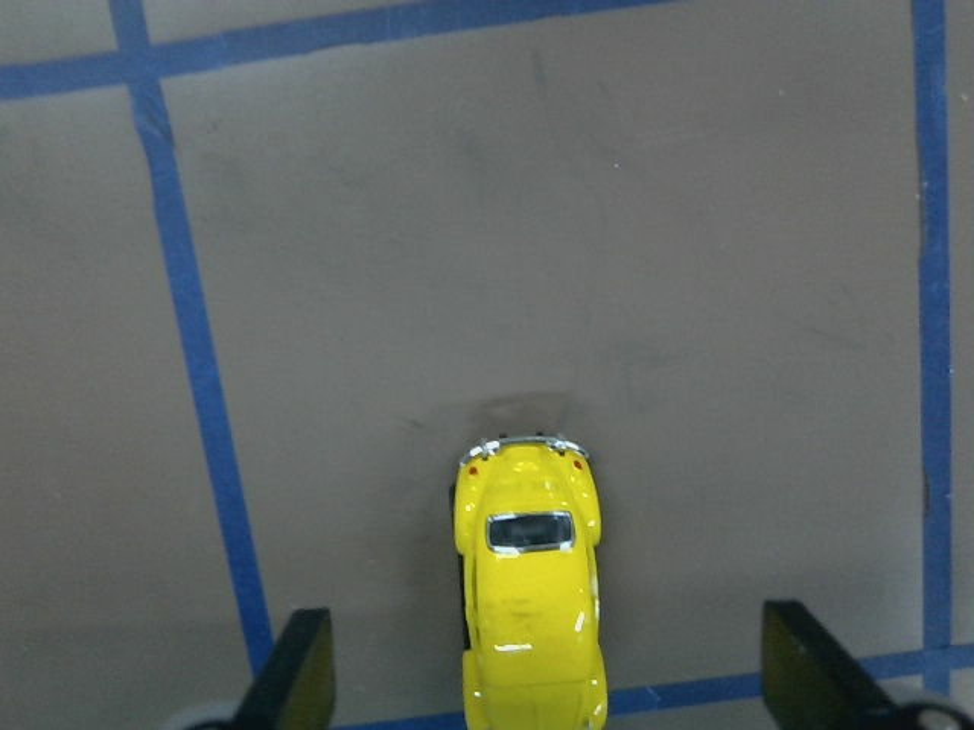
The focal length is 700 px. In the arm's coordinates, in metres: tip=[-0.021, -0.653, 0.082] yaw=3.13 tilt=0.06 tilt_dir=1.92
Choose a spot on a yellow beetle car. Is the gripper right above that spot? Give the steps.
Yellow beetle car: at (525, 501)
Where the gripper would land: (530, 548)
Error right in the image: about 0.000 m
Error up in the image: about 0.012 m
Image right, in the arm's axes = (cos(yaw), sin(yaw)) = (cos(3.13), sin(3.13)) = (-1.000, 0.012)
Image up, in the arm's axes = (-sin(yaw), cos(yaw)) = (-0.012, -1.000)
Move = error right * image right + error up * image up = 0.000 * (-1.000, 0.012) + 0.012 * (-0.012, -1.000) = (0.000, -0.012) m
Target = tip + move = (-0.021, -0.653) + (0.000, -0.012) = (-0.021, -0.665) m
Length of the move = sqrt(0.000^2 + (-0.012)^2) = 0.012 m
Lined up (within 0.02 m)? 0.012 < 0.02, so yes
